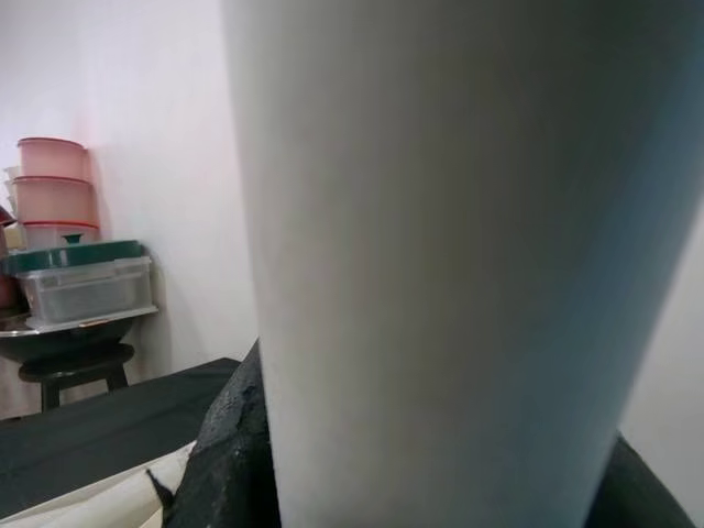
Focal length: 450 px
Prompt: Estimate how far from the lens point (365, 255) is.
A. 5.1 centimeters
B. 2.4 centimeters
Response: A

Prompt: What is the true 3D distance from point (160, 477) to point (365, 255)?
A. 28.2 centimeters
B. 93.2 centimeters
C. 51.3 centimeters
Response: C

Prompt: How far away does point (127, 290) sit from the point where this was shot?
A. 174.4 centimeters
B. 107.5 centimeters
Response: B

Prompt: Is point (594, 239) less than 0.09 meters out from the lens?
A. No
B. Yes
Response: B

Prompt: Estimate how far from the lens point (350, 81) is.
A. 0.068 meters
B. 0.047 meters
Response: B

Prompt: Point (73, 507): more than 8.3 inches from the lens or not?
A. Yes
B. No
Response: A

